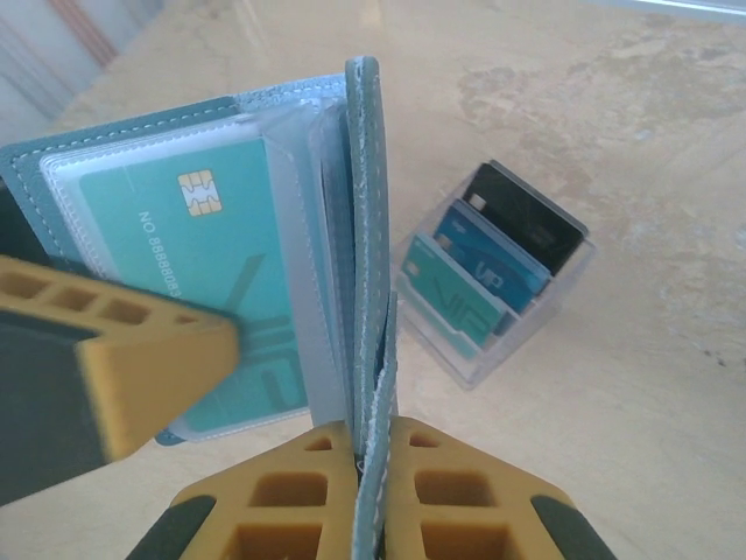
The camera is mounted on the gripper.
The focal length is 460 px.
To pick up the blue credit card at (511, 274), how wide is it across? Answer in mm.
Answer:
36 millimeters.
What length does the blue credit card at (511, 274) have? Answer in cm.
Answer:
8.5 centimeters.
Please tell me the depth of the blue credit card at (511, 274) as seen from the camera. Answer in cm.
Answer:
30.8 centimeters.
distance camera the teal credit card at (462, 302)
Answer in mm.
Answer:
321 millimeters.
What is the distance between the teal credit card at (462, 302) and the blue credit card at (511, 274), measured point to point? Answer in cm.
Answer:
3.8 centimeters.
